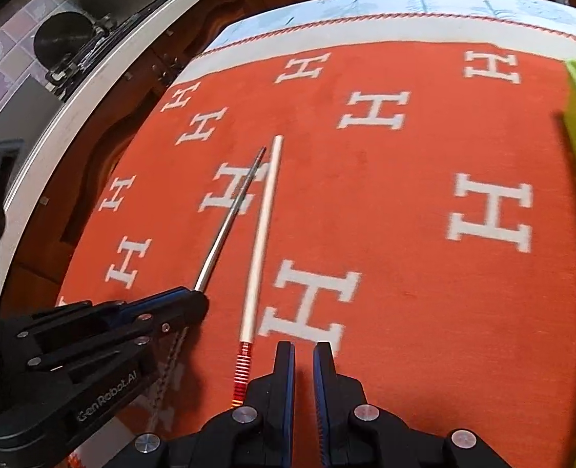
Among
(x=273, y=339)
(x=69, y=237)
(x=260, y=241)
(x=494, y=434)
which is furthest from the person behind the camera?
(x=69, y=237)

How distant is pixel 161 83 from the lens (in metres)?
0.488

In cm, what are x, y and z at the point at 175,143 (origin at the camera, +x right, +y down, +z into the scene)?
(-11.6, -9.6, 30.3)

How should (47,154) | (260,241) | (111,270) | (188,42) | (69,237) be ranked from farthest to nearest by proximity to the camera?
(188,42) → (69,237) → (47,154) → (111,270) → (260,241)

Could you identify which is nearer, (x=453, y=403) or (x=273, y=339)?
(x=453, y=403)

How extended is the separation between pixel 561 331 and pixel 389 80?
0.212 meters

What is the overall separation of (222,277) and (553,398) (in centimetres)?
19.6

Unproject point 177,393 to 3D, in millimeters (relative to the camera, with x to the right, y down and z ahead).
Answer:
(-69, 95, 166)

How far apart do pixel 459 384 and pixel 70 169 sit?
0.492 meters

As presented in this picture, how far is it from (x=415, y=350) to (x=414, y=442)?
0.074 metres

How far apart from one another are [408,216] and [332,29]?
0.266 metres

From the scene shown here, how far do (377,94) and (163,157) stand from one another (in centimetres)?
21.3

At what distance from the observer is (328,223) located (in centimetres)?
18.0

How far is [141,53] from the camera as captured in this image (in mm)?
429

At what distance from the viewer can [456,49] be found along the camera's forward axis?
0.215m

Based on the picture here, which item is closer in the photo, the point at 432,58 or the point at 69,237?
the point at 432,58

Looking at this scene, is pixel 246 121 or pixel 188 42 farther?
pixel 188 42

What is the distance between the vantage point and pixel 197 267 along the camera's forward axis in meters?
0.206

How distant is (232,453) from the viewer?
2.35 inches

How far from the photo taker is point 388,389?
0.124 metres

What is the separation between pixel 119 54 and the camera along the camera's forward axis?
15.18 inches

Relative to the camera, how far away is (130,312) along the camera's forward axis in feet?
0.496

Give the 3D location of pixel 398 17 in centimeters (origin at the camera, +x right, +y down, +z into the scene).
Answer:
(11.6, -24.5, 27.3)
